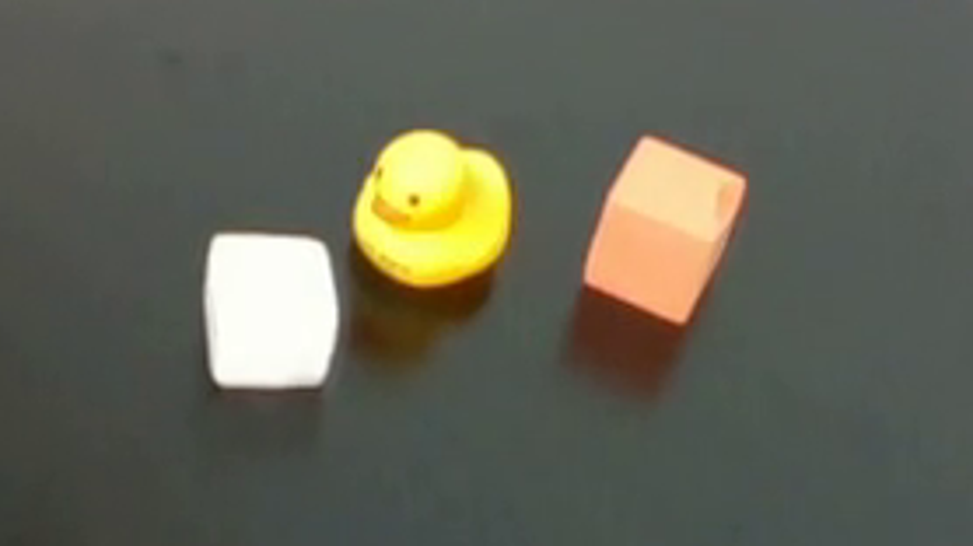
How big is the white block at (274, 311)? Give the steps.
Real size ~ 3.7 cm
Edges: (204, 311), (337, 311)
Apparent size = 337 - 204 = 133 px
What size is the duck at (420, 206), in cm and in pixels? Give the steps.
Real size ~ 4.5 cm
Edges: (367, 180), (502, 247)
Apparent size = sqrt((502 - 367)**2 + (247 - 180)**2) = 151 px
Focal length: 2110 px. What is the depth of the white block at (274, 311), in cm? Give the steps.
Depth = focal length * real size / apparent size = 2110 * 3.7 / 133 = 58.7 cm
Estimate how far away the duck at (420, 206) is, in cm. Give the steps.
Depth = focal length * real size / apparent size = 2110 * 4.5 / 151 = 62.9 cm
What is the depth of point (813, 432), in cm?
61.4
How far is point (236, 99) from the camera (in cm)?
65.3
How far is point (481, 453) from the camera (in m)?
0.58
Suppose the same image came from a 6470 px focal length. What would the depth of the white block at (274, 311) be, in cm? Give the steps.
Depth = focal length * real size / apparent size = 6470 * 3.7 / 133 = 180.0 cm
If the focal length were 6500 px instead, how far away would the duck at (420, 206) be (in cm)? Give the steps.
Depth = focal length * real size / apparent size = 6500 * 4.5 / 151 = 193.7 cm
